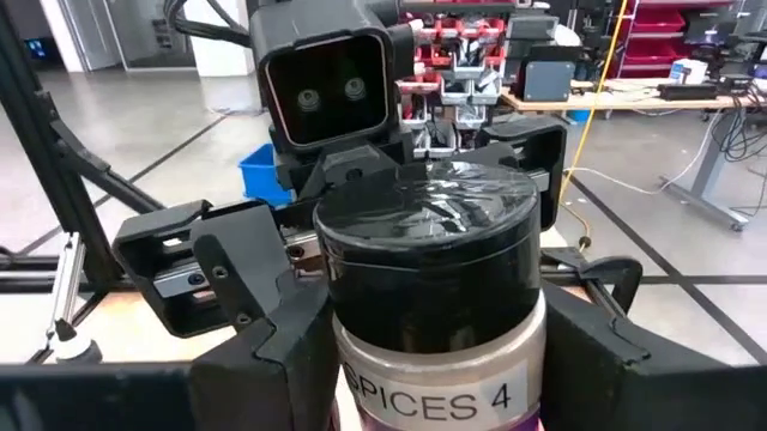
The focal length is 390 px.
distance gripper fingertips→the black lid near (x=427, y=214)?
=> Distance is 0.041 m.
